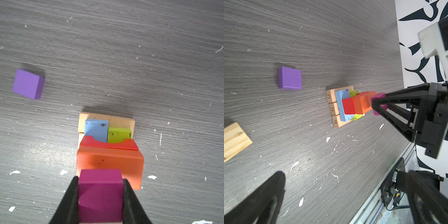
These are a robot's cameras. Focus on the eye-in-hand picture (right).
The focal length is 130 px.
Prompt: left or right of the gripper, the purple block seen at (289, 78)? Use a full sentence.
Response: With respect to the fingers, the purple block seen at (289, 78) is located on the left.

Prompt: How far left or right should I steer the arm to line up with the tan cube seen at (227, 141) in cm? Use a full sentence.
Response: Relative to the jaws, the side-to-side position of the tan cube seen at (227, 141) is 12.6 cm left.

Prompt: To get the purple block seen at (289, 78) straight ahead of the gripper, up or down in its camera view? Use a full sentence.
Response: Aiming the end effector at the purple block seen at (289, 78) requires, in the camera image, a move up.

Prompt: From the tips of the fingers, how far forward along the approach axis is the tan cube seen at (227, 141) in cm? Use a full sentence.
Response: Along the gripper's pointing direction, the tan cube seen at (227, 141) lies ahead of the fingertips by 4.7 cm.

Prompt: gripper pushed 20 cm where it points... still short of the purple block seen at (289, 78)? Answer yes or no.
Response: No

